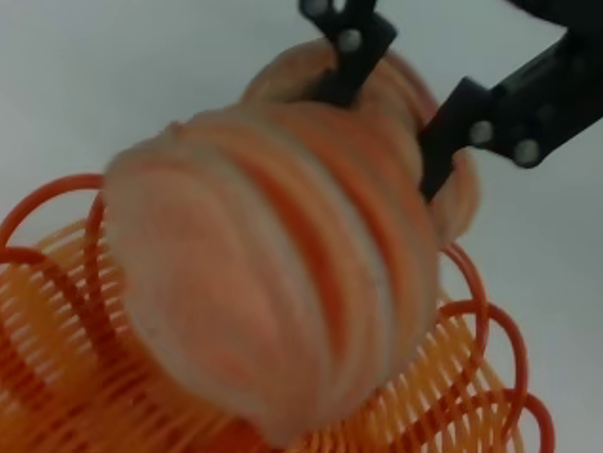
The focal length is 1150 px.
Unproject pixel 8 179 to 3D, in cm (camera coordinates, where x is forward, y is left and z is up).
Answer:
(34.0, 8.7, 1.4)

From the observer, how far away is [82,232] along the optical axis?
277 mm

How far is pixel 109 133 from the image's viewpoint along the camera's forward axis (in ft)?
1.220

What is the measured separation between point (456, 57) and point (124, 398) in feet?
0.847

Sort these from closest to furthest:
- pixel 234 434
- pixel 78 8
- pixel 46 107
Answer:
pixel 234 434
pixel 46 107
pixel 78 8

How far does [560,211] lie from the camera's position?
0.423 metres

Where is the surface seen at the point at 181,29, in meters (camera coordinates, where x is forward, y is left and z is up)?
(0.433, 0.046, 0.075)

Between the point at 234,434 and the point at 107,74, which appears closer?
the point at 234,434

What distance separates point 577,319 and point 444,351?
0.096m

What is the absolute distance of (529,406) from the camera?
0.904 feet

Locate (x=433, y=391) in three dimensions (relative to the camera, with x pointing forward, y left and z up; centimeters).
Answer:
(29.6, -3.3, -4.2)

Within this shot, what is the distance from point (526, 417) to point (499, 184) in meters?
0.132

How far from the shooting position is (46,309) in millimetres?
265

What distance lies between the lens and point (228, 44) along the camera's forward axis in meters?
0.436

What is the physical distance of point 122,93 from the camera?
39.0 centimetres

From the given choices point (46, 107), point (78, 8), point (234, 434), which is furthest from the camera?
point (78, 8)

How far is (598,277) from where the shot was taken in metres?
0.400

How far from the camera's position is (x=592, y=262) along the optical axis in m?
0.406

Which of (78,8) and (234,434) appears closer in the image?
(234,434)

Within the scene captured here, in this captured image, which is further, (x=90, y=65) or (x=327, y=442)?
(x=90, y=65)

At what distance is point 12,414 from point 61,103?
0.144 metres

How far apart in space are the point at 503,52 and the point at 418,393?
0.242 metres

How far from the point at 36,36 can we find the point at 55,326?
0.162 metres
